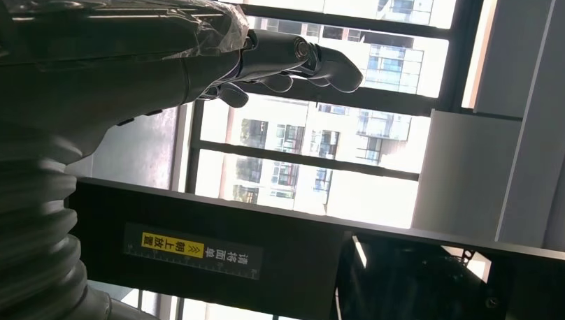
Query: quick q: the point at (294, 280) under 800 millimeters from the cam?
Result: Yes
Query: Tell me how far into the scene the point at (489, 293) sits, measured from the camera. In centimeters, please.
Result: 38.2 centimeters.
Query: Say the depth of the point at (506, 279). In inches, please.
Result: Around 14.9 inches.
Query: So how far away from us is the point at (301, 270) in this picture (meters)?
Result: The depth is 0.404 meters.
